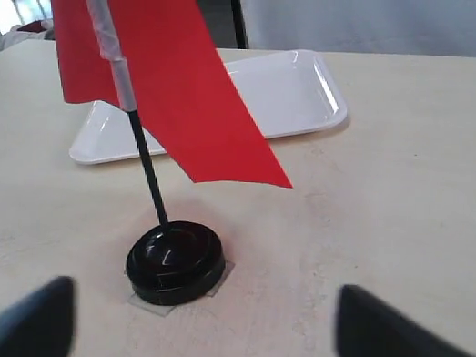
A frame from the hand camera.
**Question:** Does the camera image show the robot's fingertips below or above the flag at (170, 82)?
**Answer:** Below.

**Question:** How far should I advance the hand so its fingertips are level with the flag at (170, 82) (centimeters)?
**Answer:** Around 15 centimeters.

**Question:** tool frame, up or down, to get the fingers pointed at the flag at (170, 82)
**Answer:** Up.

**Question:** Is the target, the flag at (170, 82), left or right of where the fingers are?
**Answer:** Left.

